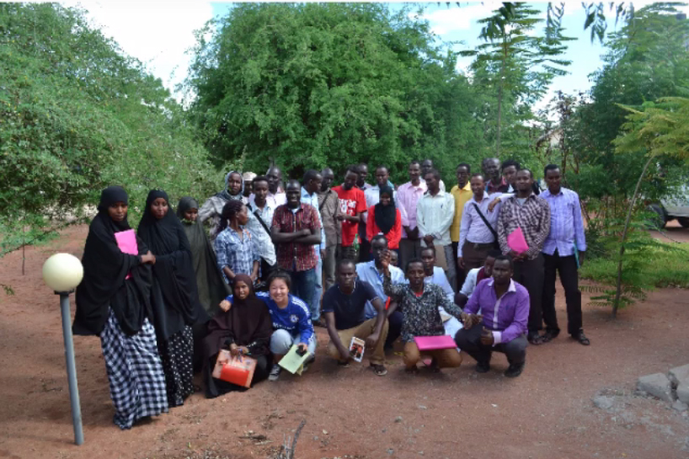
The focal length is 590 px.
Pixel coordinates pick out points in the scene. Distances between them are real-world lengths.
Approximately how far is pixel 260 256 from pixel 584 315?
430 centimetres

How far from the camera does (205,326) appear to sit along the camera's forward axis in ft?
18.5

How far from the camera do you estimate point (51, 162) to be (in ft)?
17.4

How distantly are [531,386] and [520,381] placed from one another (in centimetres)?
11

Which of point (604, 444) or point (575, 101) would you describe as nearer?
point (604, 444)

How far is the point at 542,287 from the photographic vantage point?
20.5ft

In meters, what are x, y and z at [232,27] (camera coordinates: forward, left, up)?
(11.53, 2.22, 3.98)

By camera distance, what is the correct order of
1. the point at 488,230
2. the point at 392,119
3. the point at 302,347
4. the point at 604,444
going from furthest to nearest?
the point at 392,119, the point at 488,230, the point at 302,347, the point at 604,444

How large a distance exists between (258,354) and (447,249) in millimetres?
2941

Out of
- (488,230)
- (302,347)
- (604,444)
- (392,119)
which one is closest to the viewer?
(604,444)

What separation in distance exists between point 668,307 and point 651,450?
4.44 m

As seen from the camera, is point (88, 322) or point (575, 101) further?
point (575, 101)

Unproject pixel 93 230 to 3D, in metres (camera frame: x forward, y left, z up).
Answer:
(4.61, 1.98, -0.01)

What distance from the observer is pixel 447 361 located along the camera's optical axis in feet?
18.0

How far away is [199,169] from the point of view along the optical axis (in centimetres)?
912

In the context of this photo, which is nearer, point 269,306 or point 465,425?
point 465,425

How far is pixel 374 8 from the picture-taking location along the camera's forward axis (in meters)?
12.4

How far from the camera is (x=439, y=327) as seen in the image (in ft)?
18.7

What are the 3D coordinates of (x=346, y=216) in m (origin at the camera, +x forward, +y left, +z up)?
(7.62, -0.03, 0.16)

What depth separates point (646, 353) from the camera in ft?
20.1

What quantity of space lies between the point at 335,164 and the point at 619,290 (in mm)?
5655

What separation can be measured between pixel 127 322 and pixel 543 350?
4139 millimetres

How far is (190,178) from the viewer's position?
28.3 feet
